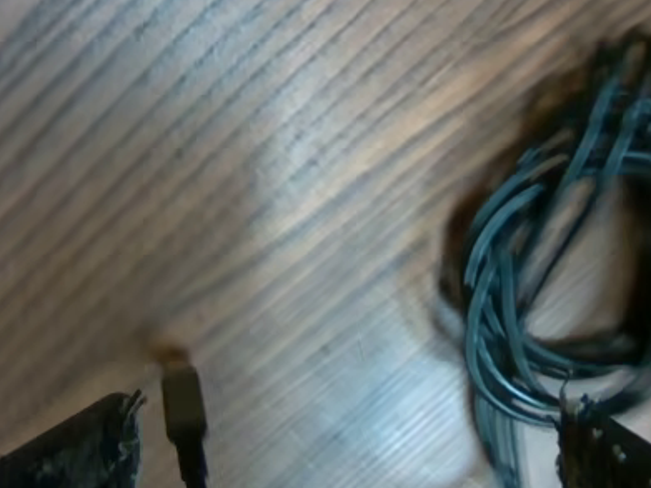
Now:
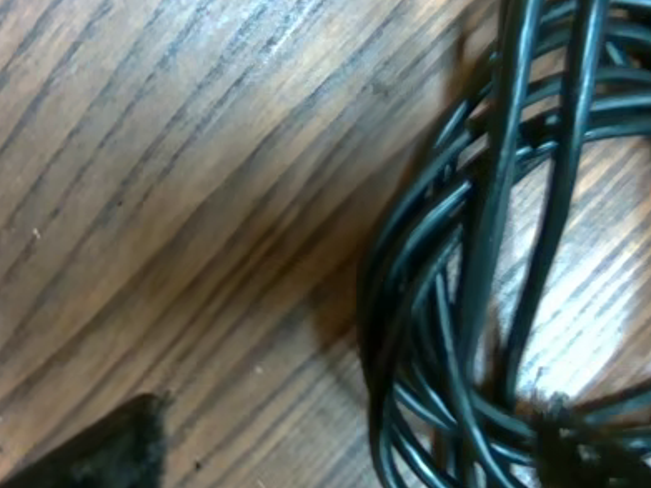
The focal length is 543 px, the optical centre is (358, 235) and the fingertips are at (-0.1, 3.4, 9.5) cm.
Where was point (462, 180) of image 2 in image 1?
[539, 183]
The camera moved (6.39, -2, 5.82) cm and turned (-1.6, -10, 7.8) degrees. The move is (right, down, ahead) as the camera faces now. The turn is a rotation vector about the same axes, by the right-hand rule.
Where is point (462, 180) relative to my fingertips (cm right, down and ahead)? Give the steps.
In image 1: (539, 183)
Lens distortion: small
Corrected for the turn = (539, 183) rotated by (1.6, 10, -7.8) degrees = (642, 130)
Parallax in x = 642 − 462 = 180 px
Pixels from centre = 642 − 358 = 284 px
Depth = (focal length × move right − pixels from centre × move ahead) ÷ parallax = (543 × 6.39 − 284 × 5.82) ÷ 180 = (3469.77 − 1652.88) ÷ 180 = 1816.89 ÷ 180 = 10.1 cm
Right of the camera = (x − centre x) × depth ÷ focal length = (462 − 358) × 10.1 ÷ 543 = 1.9 cm
Down from the camera = (y − centre y) × depth ÷ focal length = (180 − 235) × 10.1 ÷ 543 = -1.0 cm
Offset = (right, down, depth) − fingertips = (1.9, -1.0, 10.1) − (-0.1, 3.4, 9.5) = (2.0, -4.4, 0.6) cm
Between the fingers? no
